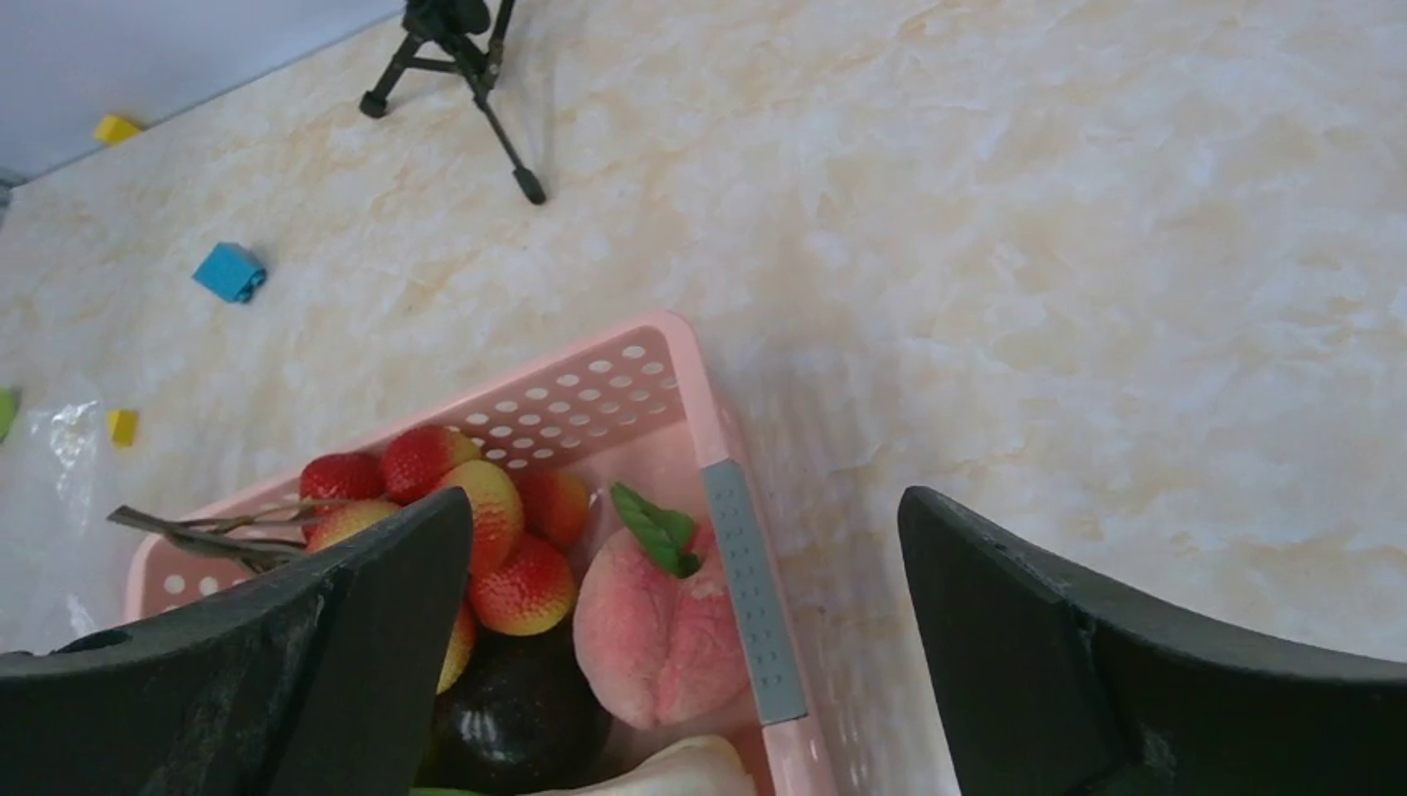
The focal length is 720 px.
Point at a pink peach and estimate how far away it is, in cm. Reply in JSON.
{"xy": [661, 662], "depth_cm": 23.8}
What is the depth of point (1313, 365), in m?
0.25
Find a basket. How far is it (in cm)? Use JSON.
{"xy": [613, 413], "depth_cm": 31.0}
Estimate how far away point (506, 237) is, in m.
0.42
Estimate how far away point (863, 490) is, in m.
0.30
